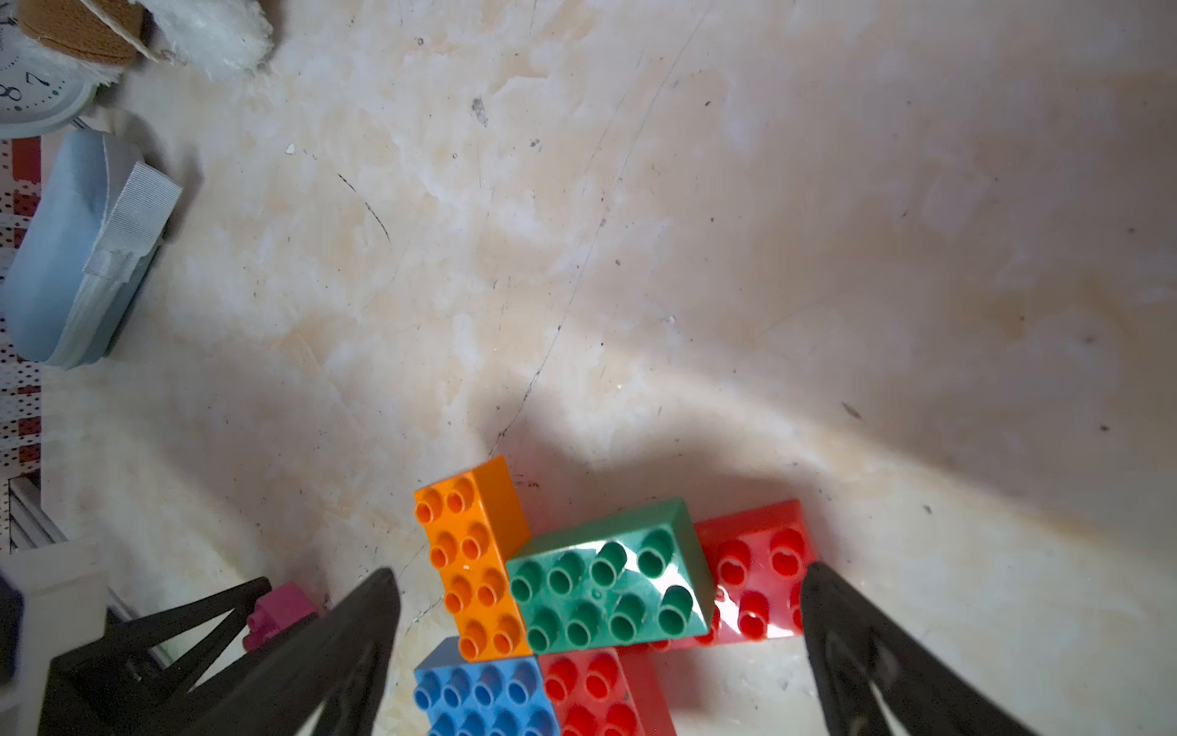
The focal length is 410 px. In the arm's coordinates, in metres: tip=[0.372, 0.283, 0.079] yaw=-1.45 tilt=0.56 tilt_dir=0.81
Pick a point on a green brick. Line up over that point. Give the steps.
Green brick: at (610, 581)
Where the gripper would land: (634, 537)
Offset right in the picture ≈ -0.007 m
Offset up in the picture ≈ -0.013 m
Picture right, in the arm's axes = (cos(yaw), sin(yaw)) = (cos(-1.45), sin(-1.45)) = (0.121, -0.993)
Picture up, in the arm's axes = (-sin(yaw), cos(yaw)) = (0.993, 0.121)
Move = offset right × picture right + offset up × picture up = -0.007 × (0.121, -0.993) + (-0.013) × (0.993, 0.121) = (-0.014, 0.005) m
New position = tip + move = (0.372, 0.283) + (-0.014, 0.005) = (0.358, 0.288) m
Length of the move = √((-0.014)² + 0.005²) = 0.015 m
Lined up before the move (within 0.02 m)? 0.015 < 0.02, so yes
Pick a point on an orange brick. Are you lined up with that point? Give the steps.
Orange brick: at (472, 519)
Where the gripper would land: (634, 537)
Offset right in the picture ≈ -0.061 m
Offset up in the picture ≈ -0.005 m, after correcting for the viewing angle (in raw pixels, the point is above the landing spot)
Picture right, in the arm's axes = (cos(yaw), sin(yaw)) = (cos(-1.45), sin(-1.45)) = (0.121, -0.993)
Picture up, in the arm's axes = (-sin(yaw), cos(yaw)) = (0.993, 0.121)
Move = offset right × picture right + offset up × picture up = -0.061 × (0.121, -0.993) + (-0.005) × (0.993, 0.121) = (-0.012, 0.060) m
New position = tip + move = (0.372, 0.283) + (-0.012, 0.060) = (0.360, 0.343) m
Length of the move = √((-0.012)² + 0.060²) = 0.061 m
Lined up (within 0.02 m)? 0.061 ≥ 0.02, so no
